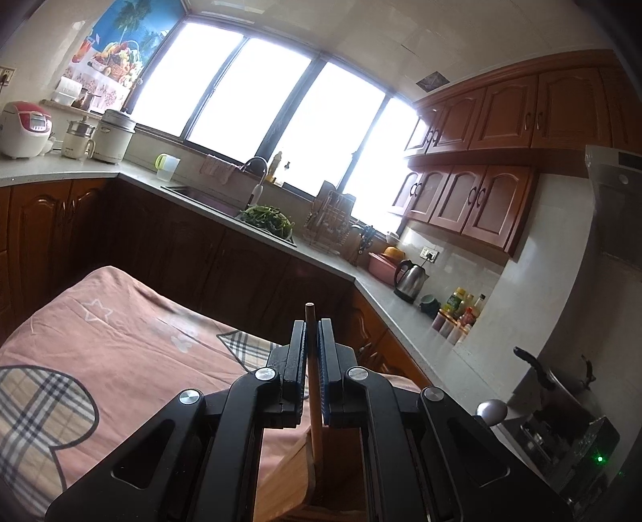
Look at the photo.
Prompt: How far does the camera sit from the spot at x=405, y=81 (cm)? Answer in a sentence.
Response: The depth of the spot at x=405, y=81 is 144.6 centimetres.

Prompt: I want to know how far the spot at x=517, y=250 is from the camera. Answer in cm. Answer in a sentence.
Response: The spot at x=517, y=250 lies at roughly 73.8 centimetres from the camera.

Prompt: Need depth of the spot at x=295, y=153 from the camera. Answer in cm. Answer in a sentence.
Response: Relative to the camera, the spot at x=295, y=153 sits at a depth of 178.4 centimetres.

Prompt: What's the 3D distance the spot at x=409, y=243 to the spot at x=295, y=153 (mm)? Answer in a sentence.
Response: From the spot at x=409, y=243 to the spot at x=295, y=153 it is 1156 millimetres.

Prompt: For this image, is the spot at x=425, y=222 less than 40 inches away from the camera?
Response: No

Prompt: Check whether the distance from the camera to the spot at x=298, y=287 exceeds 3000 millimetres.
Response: No

